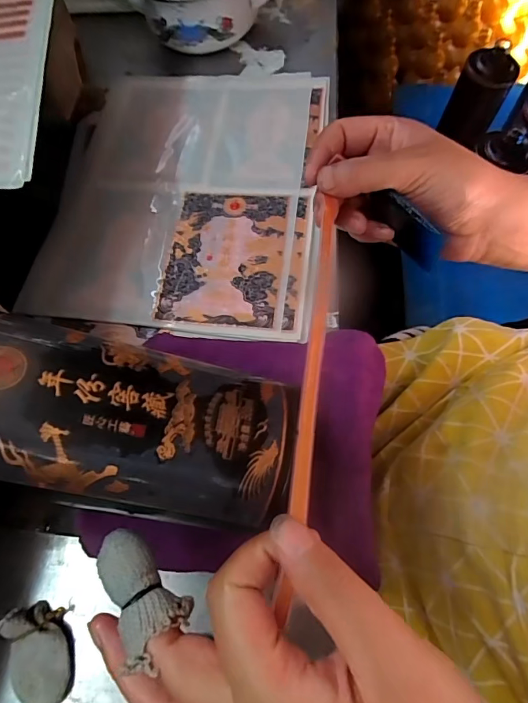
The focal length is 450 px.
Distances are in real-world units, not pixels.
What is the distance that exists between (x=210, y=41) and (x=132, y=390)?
45.2 cm

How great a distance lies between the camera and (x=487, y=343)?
40.3 centimetres

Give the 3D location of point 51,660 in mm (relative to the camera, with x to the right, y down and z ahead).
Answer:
(-120, 174, 254)

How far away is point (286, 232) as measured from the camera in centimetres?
38.2

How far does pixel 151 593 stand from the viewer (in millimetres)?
187

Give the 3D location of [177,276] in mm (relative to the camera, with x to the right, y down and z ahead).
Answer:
(-71, -62, 368)

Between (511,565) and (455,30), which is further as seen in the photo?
(455,30)

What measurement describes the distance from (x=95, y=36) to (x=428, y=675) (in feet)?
2.12

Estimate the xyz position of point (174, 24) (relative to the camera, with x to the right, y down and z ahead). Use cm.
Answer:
(-9.3, -34.0, 46.1)

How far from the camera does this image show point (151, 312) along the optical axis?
1.160 ft

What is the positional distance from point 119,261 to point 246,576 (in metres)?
0.28

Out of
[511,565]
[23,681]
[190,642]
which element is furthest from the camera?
[511,565]

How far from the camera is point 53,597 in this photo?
10.90 inches

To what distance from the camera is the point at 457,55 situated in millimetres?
1101

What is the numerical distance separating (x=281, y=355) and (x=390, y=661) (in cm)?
18.0

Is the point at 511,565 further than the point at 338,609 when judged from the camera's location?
Yes

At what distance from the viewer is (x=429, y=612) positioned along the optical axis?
0.31 metres

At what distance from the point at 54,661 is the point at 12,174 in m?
0.28

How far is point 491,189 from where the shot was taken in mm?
260

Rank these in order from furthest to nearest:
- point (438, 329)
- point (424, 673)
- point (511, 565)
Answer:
point (438, 329)
point (511, 565)
point (424, 673)

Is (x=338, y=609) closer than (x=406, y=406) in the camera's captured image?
Yes

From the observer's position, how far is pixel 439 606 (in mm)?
305

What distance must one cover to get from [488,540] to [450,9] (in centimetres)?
135.0
